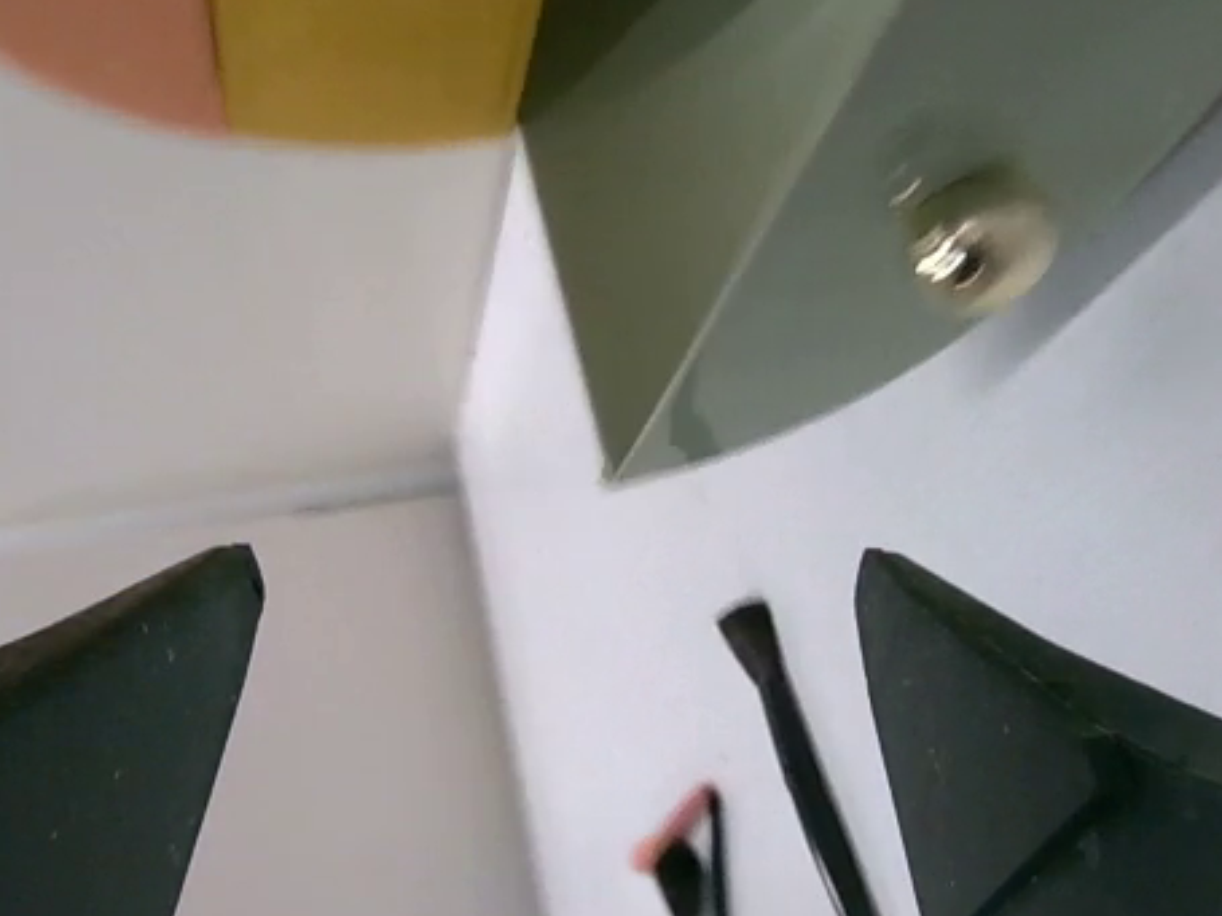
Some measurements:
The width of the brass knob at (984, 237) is 0.9 inches.
